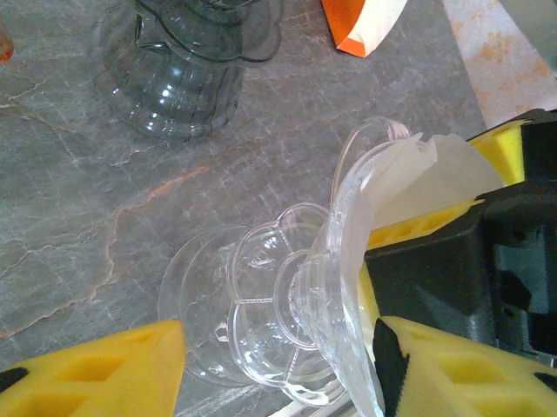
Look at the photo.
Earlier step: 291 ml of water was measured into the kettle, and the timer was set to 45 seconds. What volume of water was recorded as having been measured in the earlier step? The recorded volume of water was 291 ml.
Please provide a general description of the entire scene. A clear coffee dripper holding a white paper filter is tilted over a grey, marble-patterned surface, beside yellow and black gripper parts. A ribbed, transparent glass vessel stands near the top left. An orange and white object is partly visible along the top edge.
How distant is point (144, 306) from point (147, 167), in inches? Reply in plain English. Best guess: 3.8 inches.
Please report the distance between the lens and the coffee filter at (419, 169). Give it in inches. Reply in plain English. Estimated at 4.3 inches.
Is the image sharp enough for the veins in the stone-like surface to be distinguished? Yes, the veins in the surface are clearly distinguishable.
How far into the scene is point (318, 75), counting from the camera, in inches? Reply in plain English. I'd say 14.6 inches.
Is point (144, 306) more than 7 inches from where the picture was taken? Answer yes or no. yes
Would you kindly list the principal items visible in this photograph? The principal items are a clear dripper, a white paper filter, a ribbed glass vessel, an orange and white object, and yellow and black gripper parts.
